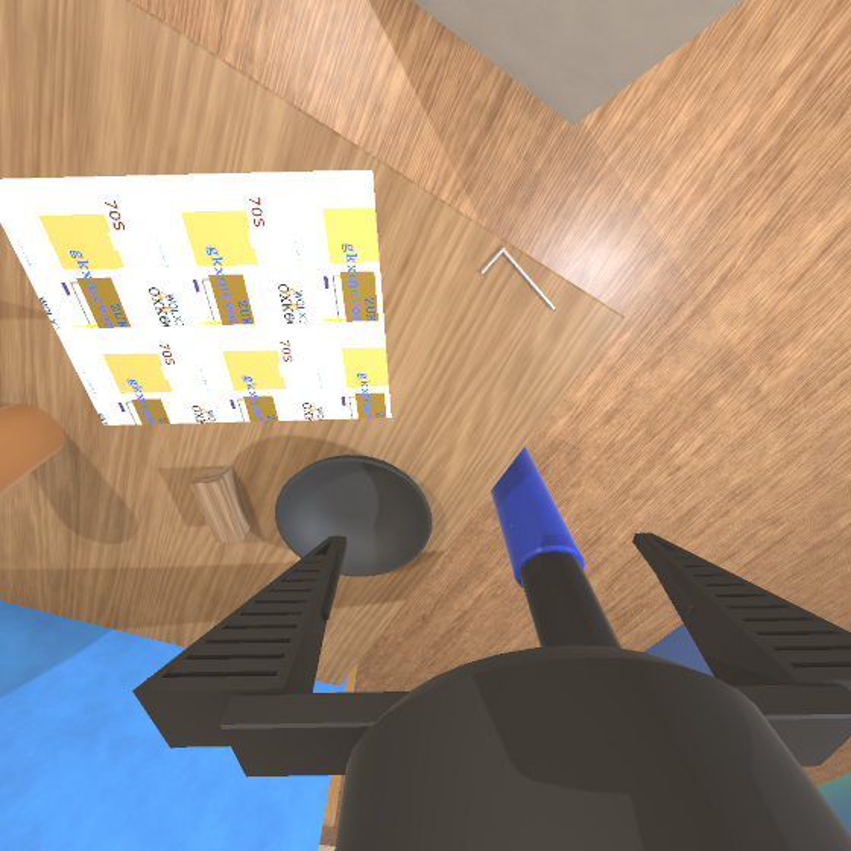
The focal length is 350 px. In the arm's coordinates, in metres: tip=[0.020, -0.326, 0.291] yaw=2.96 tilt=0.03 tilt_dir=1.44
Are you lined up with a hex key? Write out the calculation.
Hex key: pixel (520, 271)
Going straight down, the gripper lands at: (446, 353)
Gap right in the image ~ 0.060 m
Gap up in the image ~ 0.072 m
Image right, in the arm's axes = (cos(yaw), sin(yaw)) = (cos(2.96), sin(2.96)) = (-0.984, 0.181)
Image up, in the arm's axes = (-sin(yaw), cos(yaw)) = (-0.181, -0.984)
Move = gap right * image right + gap up * image up = 0.060 * (-0.984, 0.181) + 0.072 * (-0.181, -0.984) = (-0.072, -0.060) m
Target = tip + move = (0.020, -0.326) + (-0.072, -0.060) = (-0.052, -0.386) m
Distance to move = sqrt((-0.072)**2 + (-0.060)**2) = 0.094 m
Lined up (within 0.02 m)? 0.094 >= 0.02, so no
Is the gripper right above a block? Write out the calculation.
Block: pixel (222, 503)
Going straight down, the gripper lands at: (446, 353)
Gap right in the image ~ -0.238 m
Gap up in the image ~ -0.153 m
Image right, in the arm's axes = (cos(yaw), sin(yaw)) = (cos(2.96), sin(2.96)) = (-0.984, 0.181)
Image up, in the arm's axes = (-sin(yaw), cos(yaw)) = (-0.181, -0.984)
Move = gap right * image right + gap up * image up = -0.238 * (-0.984, 0.181) + (-0.153) * (-0.181, -0.984) = (0.262, 0.107) m
Target = tip + move = (0.020, -0.326) + (0.262, 0.107) = (0.282, -0.219) m
Distance to move = sqrt(0.262**2 + 0.107**2) = 0.283 m
Lined up (within 0.02 m)? 0.283 >= 0.02, so no
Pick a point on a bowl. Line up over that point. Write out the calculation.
Bowl: pixel (356, 512)
Going straight down, the gripper lands at: (446, 353)
Gap right in the image ~ -0.103 m
Gap up in the image ~ -0.191 m
Image right, in the arm's axes = (cos(yaw), sin(yaw)) = (cos(2.96), sin(2.96)) = (-0.984, 0.181)
Image up, in the arm's axes = (-sin(yaw), cos(yaw)) = (-0.181, -0.984)
Move = gap right * image right + gap up * image up = -0.103 * (-0.984, 0.181) + (-0.191) * (-0.181, -0.984) = (0.136, 0.169) m
Target = tip + move = (0.020, -0.326) + (0.136, 0.169) = (0.156, -0.157) m
Distance to move = sqrt(0.136**2 + 0.169**2) = 0.217 m
Lined up already (within 0.02 m)? 0.217 >= 0.02, so no
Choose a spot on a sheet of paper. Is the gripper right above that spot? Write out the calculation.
Sheet of paper: pixel (210, 292)
Going straight down, the gripper lands at: (446, 353)
Gap right in the image ~ -0.206 m
Gap up in the image ~ 0.056 m
Image right, in the arm's axes = (cos(yaw), sin(yaw)) = (cos(2.96), sin(2.96)) = (-0.984, 0.181)
Image up, in the arm's axes = (-sin(yaw), cos(yaw)) = (-0.181, -0.984)
Move = gap right * image right + gap up * image up = -0.206 * (-0.984, 0.181) + 0.056 * (-0.181, -0.984) = (0.193, -0.092) m
Target = tip + move = (0.020, -0.326) + (0.193, -0.092) = (0.213, -0.418) m
Distance to move = sqrt(0.193**2 + (-0.092)**2) = 0.214 m
Lined up (within 0.02 m)? 0.214 >= 0.02, so no
